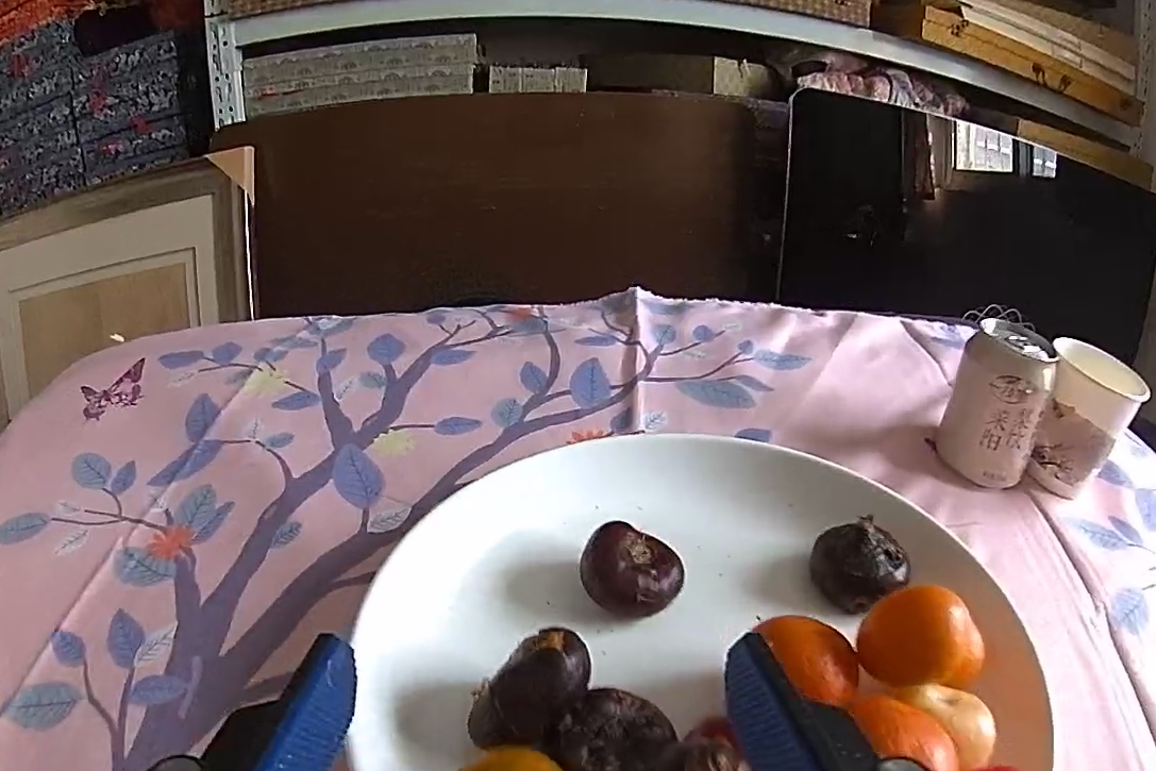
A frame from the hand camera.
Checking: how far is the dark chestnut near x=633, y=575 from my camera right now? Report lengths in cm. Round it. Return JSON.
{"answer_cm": 25}
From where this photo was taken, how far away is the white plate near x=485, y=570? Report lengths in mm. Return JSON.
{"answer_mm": 263}
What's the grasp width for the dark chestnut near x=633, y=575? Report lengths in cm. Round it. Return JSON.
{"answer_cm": 4}
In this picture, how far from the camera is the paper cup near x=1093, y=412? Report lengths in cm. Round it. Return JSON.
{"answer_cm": 28}
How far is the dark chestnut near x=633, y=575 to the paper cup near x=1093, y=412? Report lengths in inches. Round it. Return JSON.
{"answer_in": 12}
